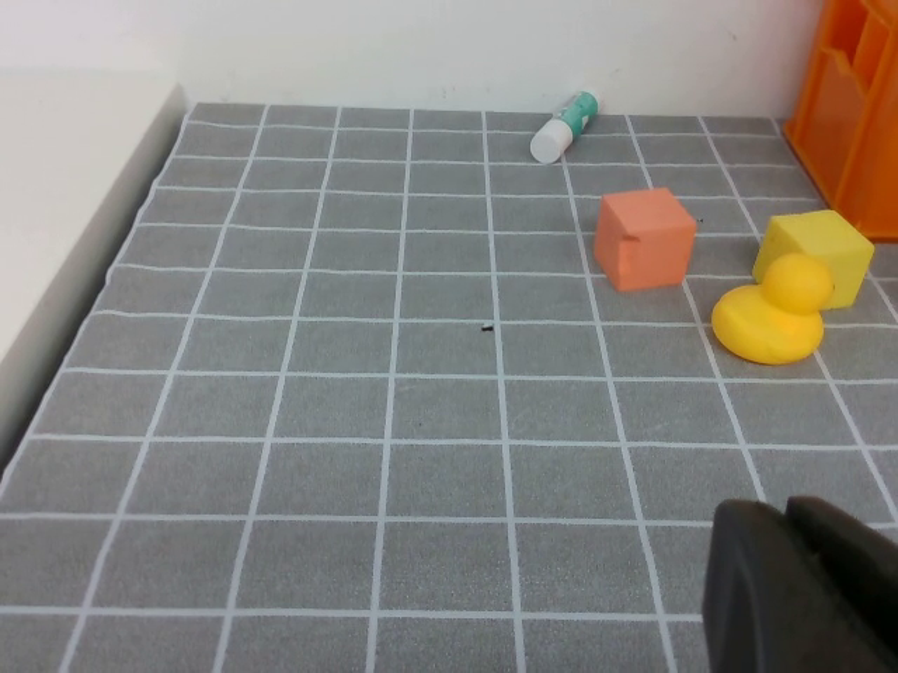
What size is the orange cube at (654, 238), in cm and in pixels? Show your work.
Physical span ≈ 5.1 cm
Edges: (595, 245), (695, 234)
Apparent span = sqrt((695 - 595)^2 + (245 - 234)^2) = 101 px
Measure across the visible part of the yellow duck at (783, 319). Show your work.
Physical span ≈ 3.8 cm
Edges: (760, 285), (807, 355)
Apparent span = sqrt((807 - 760)^2 + (355 - 285)^2) = 84 px
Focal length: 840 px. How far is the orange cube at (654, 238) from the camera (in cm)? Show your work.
Distance = focal length * physical span / apparent span = 840 * 5.1 / 101 = 42.4 cm
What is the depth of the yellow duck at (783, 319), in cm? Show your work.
Distance = focal length * physical span / apparent span = 840 * 3.8 / 84 = 38.0 cm
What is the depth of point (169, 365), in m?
0.382
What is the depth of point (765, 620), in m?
0.082
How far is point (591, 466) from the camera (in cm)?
34.1
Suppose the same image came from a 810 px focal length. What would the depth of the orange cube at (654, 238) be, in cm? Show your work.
Distance = focal length * physical span / apparent span = 810 * 5.1 / 101 = 40.9 cm
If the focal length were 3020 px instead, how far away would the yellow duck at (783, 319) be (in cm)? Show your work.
Distance = focal length * physical span / apparent span = 3020 * 3.8 / 84 = 136.6 cm
